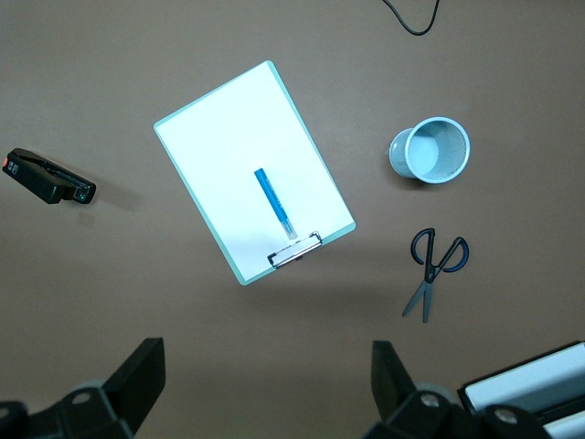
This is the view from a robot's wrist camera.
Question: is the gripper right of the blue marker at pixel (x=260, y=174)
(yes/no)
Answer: Yes.

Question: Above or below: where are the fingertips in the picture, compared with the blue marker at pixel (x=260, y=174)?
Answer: Below.

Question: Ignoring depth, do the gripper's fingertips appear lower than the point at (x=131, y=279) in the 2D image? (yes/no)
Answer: Yes.

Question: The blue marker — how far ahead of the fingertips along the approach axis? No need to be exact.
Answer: 42cm.

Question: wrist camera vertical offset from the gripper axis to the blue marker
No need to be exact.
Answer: 9cm up.

